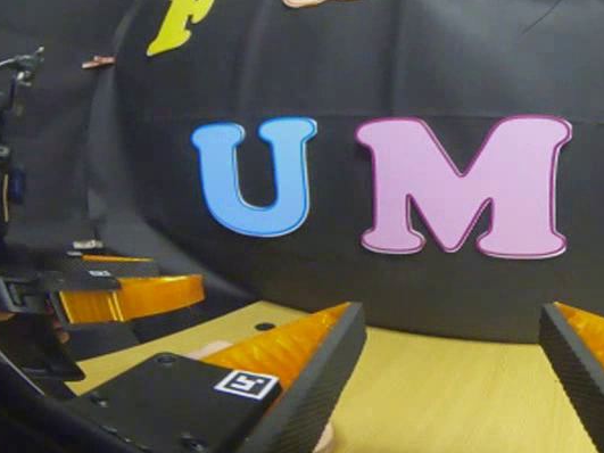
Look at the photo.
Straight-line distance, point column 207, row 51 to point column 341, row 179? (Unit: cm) 46.8 centimeters
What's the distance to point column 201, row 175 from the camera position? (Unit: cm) 79.5 centimeters
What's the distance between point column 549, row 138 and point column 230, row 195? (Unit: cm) 68.3 centimeters
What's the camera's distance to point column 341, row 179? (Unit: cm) 68.1 centimeters
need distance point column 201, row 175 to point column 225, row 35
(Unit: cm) 36.4 centimeters
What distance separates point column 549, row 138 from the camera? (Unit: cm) 43.6 centimeters
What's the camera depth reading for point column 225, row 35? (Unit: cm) 64.6 centimeters
